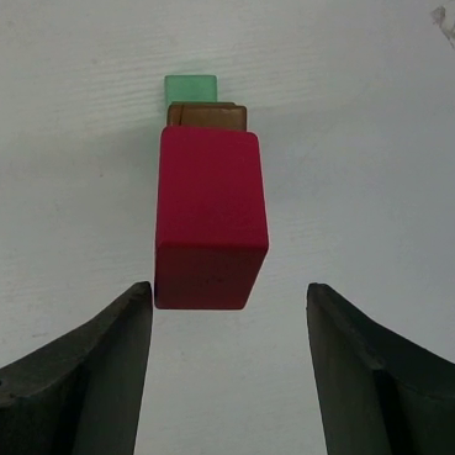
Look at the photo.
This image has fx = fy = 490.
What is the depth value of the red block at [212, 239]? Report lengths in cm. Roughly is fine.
13
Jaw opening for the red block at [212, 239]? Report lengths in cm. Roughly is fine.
3
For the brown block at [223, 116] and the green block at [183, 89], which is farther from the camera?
green block
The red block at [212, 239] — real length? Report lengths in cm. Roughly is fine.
6
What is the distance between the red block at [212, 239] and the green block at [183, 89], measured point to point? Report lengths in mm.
167
